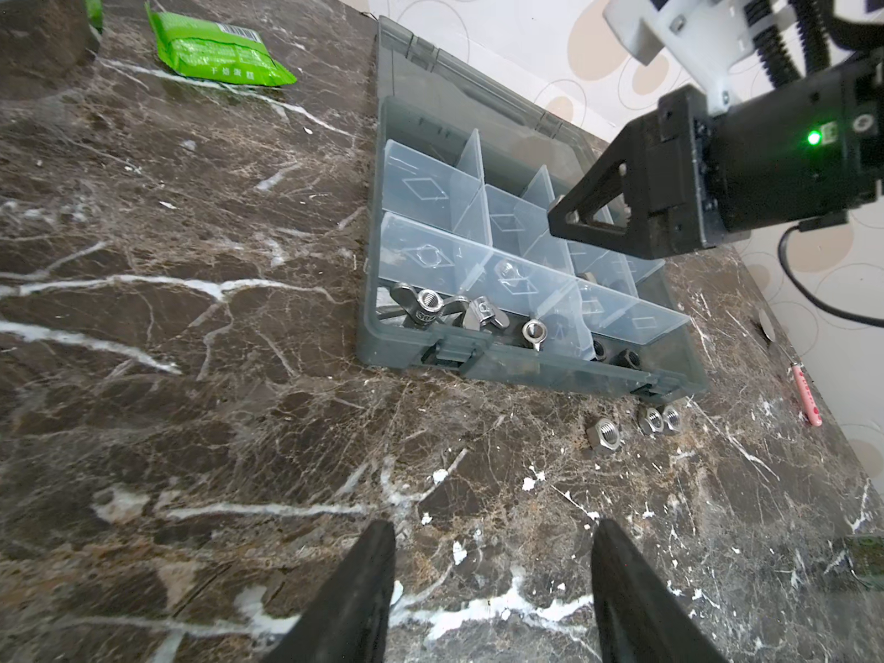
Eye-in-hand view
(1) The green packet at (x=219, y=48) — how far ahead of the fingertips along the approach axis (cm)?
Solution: ~25.6cm
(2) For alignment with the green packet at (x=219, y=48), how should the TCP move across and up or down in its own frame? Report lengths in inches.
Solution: left by 7.4in, up by 5.3in
